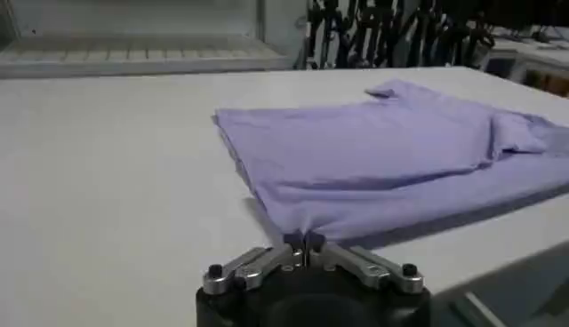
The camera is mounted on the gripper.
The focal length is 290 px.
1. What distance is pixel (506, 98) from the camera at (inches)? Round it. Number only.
27
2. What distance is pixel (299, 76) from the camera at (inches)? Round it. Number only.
27
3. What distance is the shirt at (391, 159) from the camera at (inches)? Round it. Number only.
15
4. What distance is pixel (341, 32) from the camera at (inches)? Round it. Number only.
45
